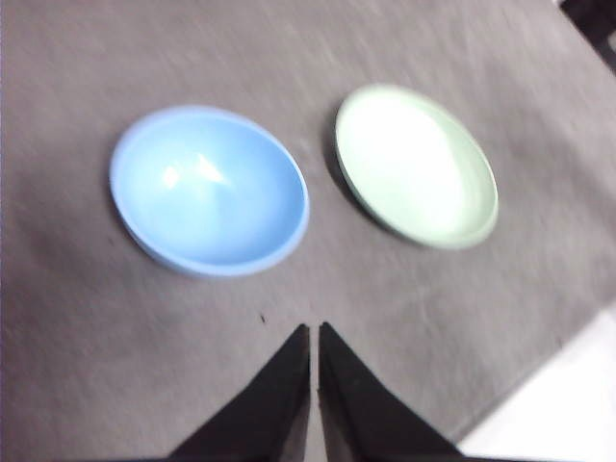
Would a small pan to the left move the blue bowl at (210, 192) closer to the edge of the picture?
No.
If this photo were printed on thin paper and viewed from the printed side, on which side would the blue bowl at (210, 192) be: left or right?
Left.
